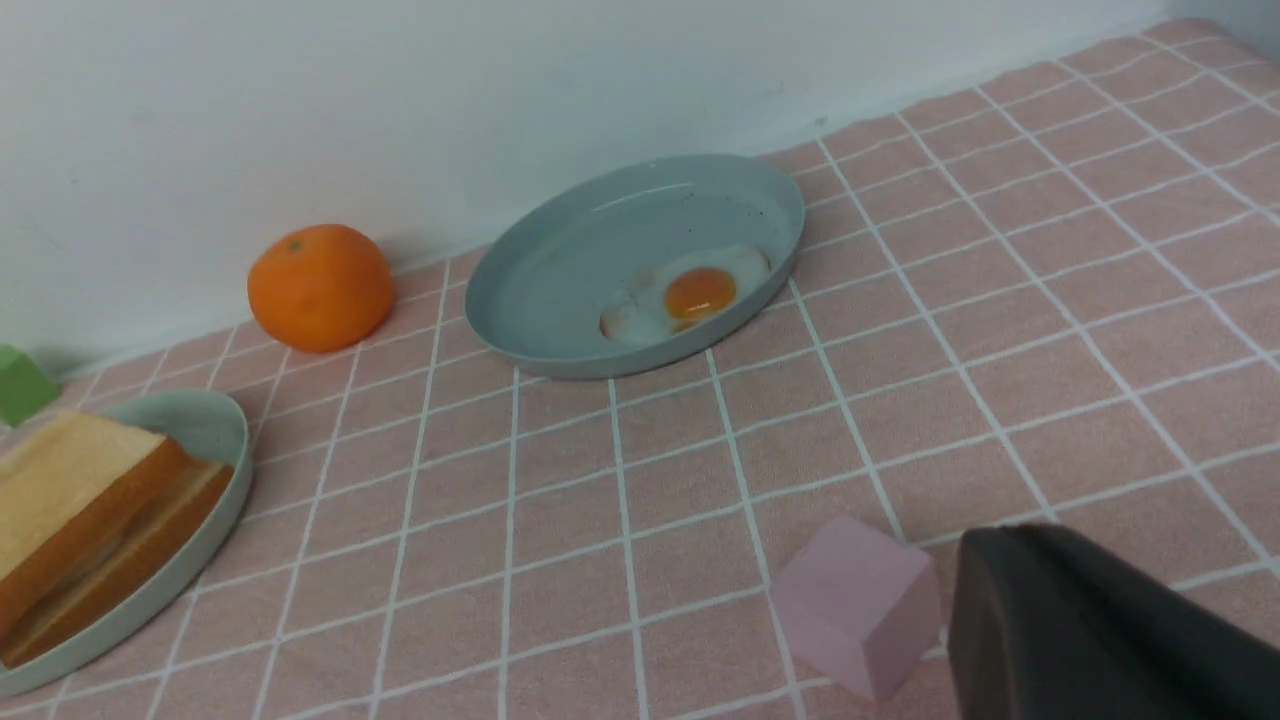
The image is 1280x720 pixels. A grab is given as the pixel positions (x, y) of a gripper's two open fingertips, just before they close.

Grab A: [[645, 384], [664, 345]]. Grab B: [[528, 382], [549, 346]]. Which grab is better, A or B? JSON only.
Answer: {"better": "A", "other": "off_balance"}

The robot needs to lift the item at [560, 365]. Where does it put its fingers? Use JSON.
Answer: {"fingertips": [[720, 294], [764, 355]]}

